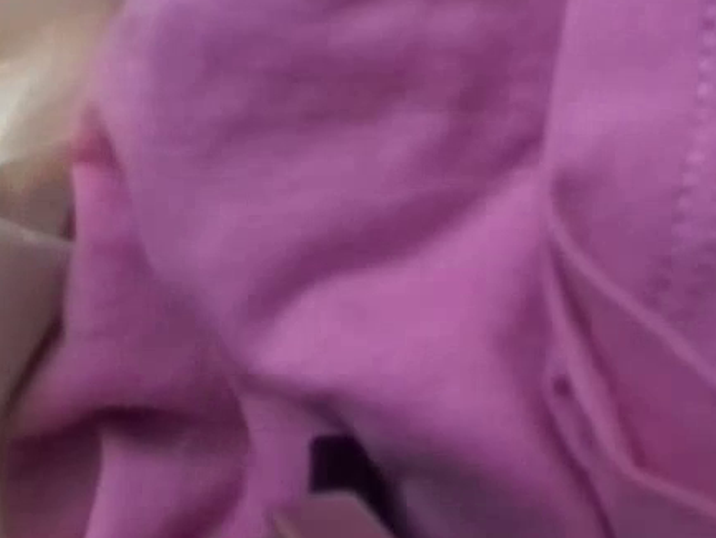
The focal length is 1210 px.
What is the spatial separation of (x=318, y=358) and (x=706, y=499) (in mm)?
42

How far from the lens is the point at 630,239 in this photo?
11.7cm

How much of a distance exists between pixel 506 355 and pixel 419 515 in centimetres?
2.0

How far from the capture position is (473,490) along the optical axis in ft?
0.408

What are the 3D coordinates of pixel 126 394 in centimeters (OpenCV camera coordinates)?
(-3.1, 1.7, 15.9)

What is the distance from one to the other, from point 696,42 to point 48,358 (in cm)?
9.4

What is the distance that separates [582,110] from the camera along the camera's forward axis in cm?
11.9

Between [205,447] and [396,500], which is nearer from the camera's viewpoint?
[396,500]

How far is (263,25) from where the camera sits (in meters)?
0.135

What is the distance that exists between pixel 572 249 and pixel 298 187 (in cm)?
3.3

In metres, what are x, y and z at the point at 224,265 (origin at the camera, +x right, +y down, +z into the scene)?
(-0.015, 0.000, 0.136)

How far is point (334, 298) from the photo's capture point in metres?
0.134

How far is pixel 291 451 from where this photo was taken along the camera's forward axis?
140 millimetres

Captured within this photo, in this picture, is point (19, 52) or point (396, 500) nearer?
point (396, 500)

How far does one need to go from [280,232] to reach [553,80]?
34mm

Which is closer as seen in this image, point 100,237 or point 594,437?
point 594,437

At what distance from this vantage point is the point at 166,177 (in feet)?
0.454

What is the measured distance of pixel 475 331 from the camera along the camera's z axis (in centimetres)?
12.6

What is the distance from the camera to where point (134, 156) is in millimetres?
140

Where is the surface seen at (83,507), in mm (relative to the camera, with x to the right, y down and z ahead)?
(-39, 34, 171)

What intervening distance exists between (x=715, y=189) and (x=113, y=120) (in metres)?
0.069
